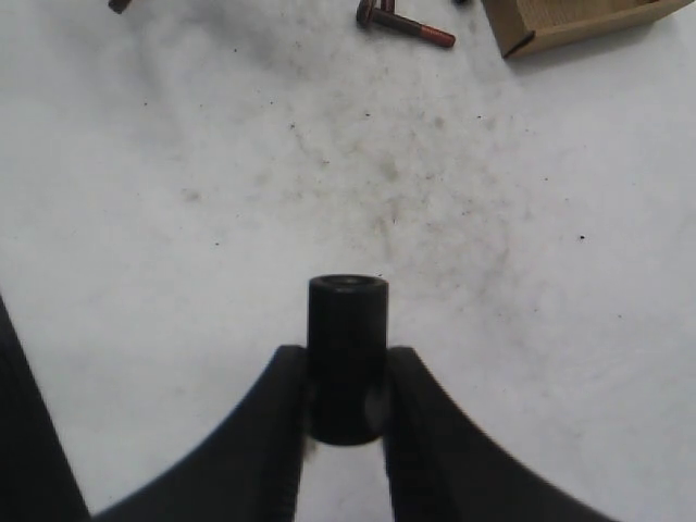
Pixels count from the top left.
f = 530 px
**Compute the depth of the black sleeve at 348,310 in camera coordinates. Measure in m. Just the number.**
0.11

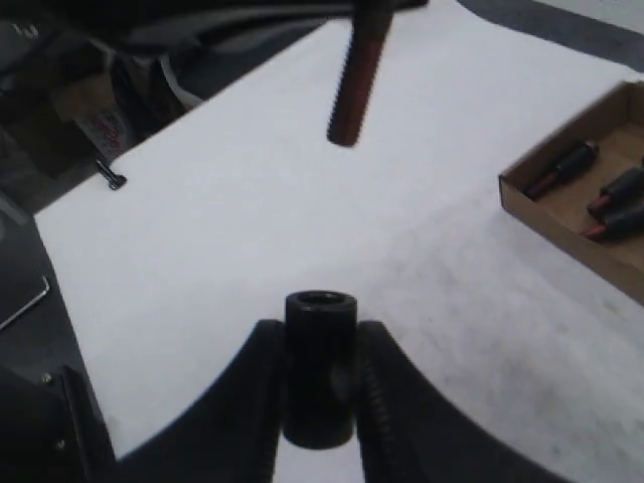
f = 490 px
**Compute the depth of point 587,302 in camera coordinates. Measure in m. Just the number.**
0.36

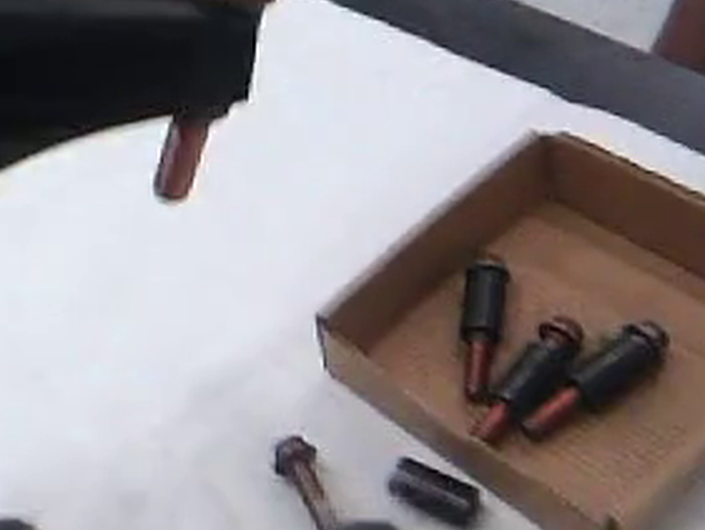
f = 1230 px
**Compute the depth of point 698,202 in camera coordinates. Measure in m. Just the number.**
0.56

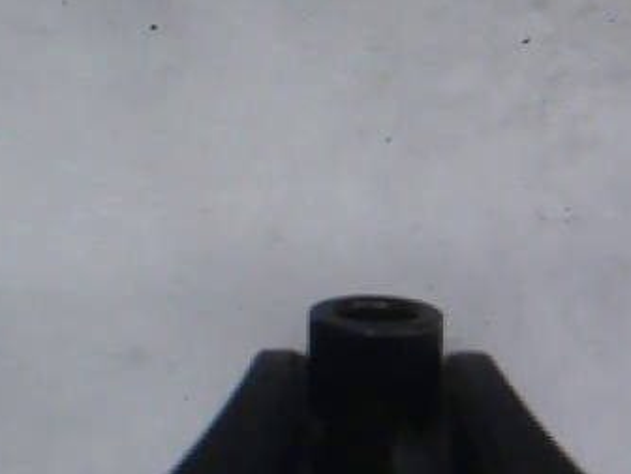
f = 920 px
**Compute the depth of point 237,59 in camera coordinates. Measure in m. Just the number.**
0.26

